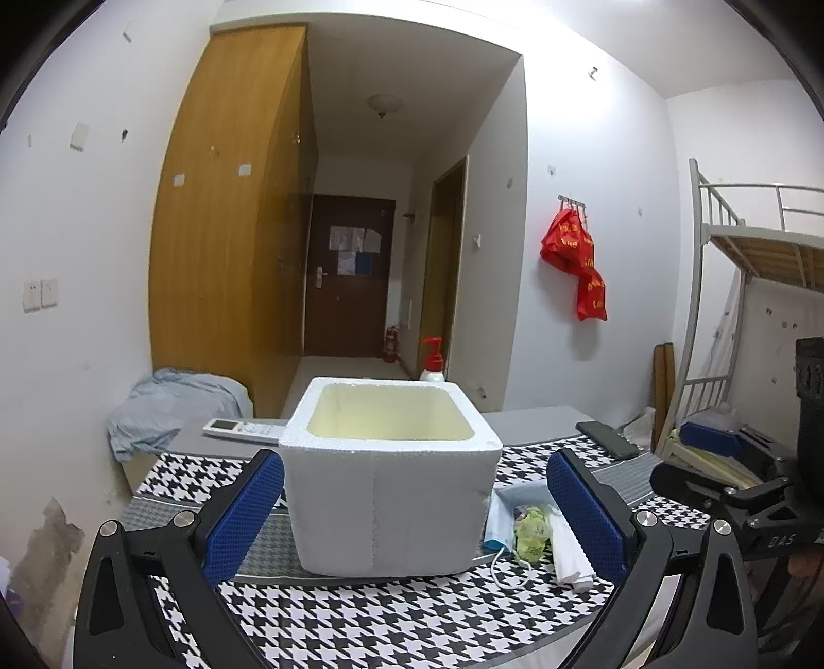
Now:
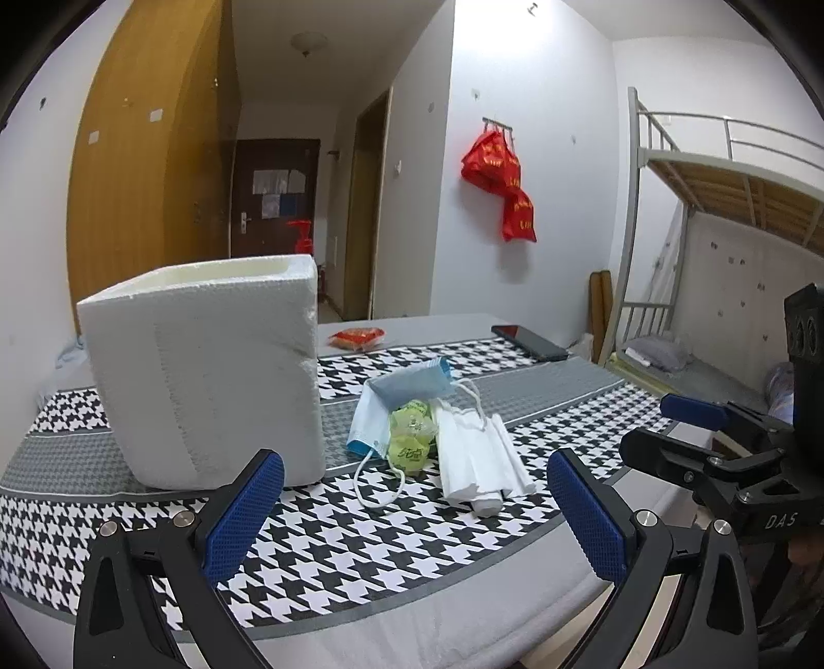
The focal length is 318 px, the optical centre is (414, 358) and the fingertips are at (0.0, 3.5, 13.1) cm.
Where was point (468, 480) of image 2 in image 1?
[574, 568]
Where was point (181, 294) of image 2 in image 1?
[404, 456]
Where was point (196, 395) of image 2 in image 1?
[396, 521]
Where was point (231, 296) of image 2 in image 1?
[447, 460]
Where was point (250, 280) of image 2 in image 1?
[462, 449]
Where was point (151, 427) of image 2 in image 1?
[342, 539]
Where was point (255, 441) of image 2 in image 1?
[429, 550]
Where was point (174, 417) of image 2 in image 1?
[371, 533]
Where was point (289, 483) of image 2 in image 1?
[443, 573]
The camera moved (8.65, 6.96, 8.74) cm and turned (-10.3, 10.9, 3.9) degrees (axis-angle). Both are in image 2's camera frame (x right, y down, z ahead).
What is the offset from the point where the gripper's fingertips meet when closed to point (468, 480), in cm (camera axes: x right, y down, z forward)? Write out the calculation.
Same point in image 1: (574, 568)
Lens distortion: too large to triangulate
Depth ≈ 22.2 cm
Right of the camera ≈ 4.0 cm
Down from the camera ≈ 9.1 cm
From the fingertips = (right, down, depth) - fingertips = (4.0, 9.1, 22.2) - (0.0, 3.5, 13.1) = (4.0, 5.6, 9.1) cm
Between the fingers? no
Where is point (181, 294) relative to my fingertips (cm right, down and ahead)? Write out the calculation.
Same point in image 1: (404, 456)
Lens distortion: too large to triangulate
Depth ≈ 14.4 cm
Right of the camera ≈ -13.5 cm
Down from the camera ≈ -3.7 cm
From the fingertips = (right, down, depth) - fingertips = (-13.5, -3.7, 14.4) - (0.0, 3.5, 13.1) = (-13.5, -7.2, 1.3) cm
Between the fingers? no
